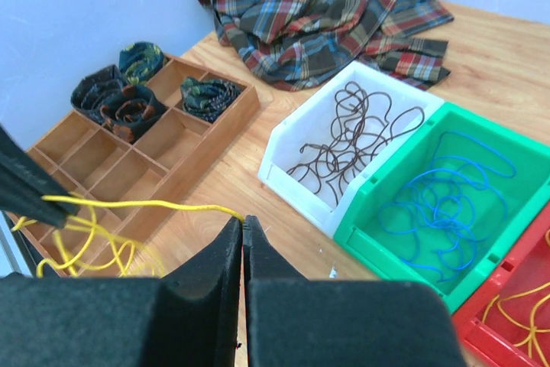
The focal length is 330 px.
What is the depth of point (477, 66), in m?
0.455
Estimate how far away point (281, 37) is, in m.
0.561
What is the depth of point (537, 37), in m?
0.457
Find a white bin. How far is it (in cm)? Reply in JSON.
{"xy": [305, 128], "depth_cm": 39.4}
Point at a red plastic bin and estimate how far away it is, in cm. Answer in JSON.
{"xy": [534, 265], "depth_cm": 30.8}
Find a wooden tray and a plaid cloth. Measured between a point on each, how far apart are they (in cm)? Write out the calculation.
Wooden tray: at (114, 171), depth ≈ 44.9 cm
Plaid cloth: at (298, 38), depth ≈ 53.8 cm
Difference in the image plane ≈ 34.4 cm
Depth difference = 53.8 - 44.9 = 8.9 cm
Distance = √(difference in the image plane² + depth difference²) = √(34.4² + 8.9²) = 35.5 cm
